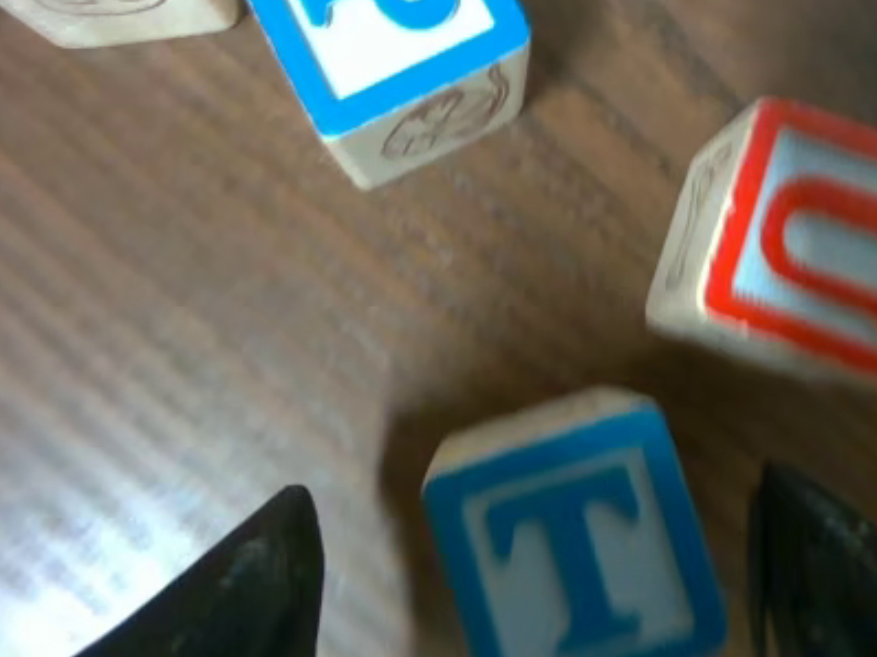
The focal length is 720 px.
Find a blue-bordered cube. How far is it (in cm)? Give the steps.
Location: (560, 512)
Opposite edges: (453, 588), (692, 510)
Apparent size = √((692 − 453)² + (588 − 510)²) = 251 px
Actual size ≈ 2.9 cm
Depth = focal length × actual size / apparent size = 720 × 2.9 / 251 = 8.3 cm
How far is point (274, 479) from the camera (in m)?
0.11
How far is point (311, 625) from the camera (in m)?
0.09
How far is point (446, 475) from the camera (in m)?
0.09
